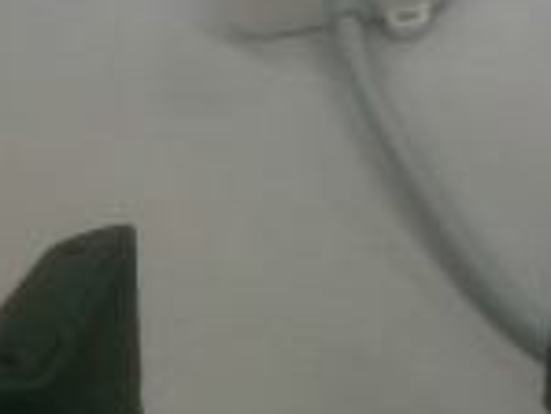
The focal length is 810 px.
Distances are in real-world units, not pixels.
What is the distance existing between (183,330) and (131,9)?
0.421ft

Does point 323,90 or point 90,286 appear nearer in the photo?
point 90,286

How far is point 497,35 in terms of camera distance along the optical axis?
0.240 metres

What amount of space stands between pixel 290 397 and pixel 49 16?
0.167 meters

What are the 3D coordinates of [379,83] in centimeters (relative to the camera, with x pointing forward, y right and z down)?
(23.5, 3.0, -3.6)

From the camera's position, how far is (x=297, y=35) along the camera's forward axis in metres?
0.252

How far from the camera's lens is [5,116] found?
25.0 cm

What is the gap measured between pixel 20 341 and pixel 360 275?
0.429ft

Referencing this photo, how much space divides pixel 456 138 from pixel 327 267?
0.053 metres

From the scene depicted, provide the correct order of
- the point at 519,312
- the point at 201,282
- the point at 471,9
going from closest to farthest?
the point at 519,312
the point at 201,282
the point at 471,9

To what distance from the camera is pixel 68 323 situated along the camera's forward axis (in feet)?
0.253

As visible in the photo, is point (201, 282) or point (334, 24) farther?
point (334, 24)

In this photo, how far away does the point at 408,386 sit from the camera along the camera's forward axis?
0.177 m

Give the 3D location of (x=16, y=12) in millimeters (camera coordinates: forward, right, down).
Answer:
(282, -90, -68)

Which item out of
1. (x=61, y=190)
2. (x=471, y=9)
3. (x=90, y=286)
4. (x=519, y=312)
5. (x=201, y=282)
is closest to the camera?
(x=90, y=286)

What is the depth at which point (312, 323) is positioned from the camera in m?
0.191

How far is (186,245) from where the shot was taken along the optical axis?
209 millimetres

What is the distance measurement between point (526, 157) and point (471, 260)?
0.038m

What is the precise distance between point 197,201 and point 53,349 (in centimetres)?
14.6

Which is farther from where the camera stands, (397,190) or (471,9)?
(471,9)

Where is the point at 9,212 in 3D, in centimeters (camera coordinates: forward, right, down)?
(22.6, -7.5, 0.2)

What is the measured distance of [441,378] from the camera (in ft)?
0.581

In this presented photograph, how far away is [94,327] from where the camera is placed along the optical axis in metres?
0.080
